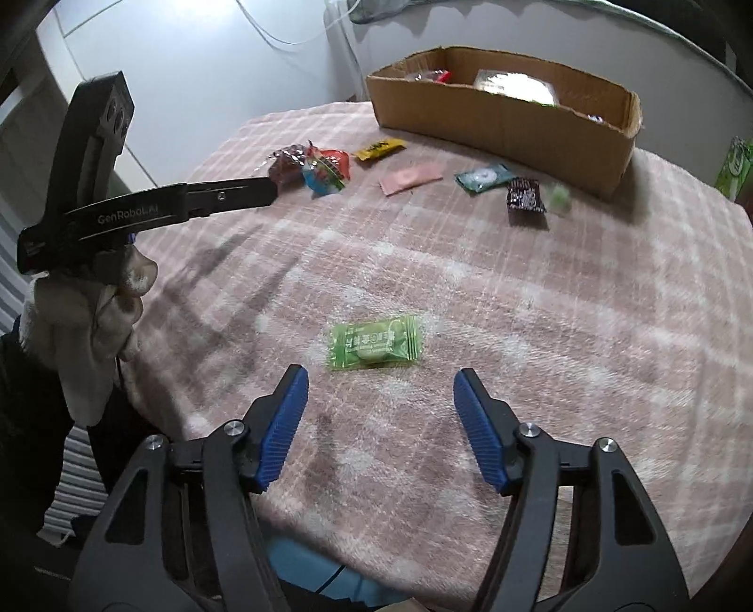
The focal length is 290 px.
How much does the thin green packet at [388, 341] measure along its longest side? -> The estimated length of the thin green packet at [388, 341] is 50 millimetres.
farther from camera: the thin green packet at [388, 341] or the pink packet at [409, 177]? -> In this photo, of the thin green packet at [388, 341] and the pink packet at [409, 177], the more distant one is the pink packet.
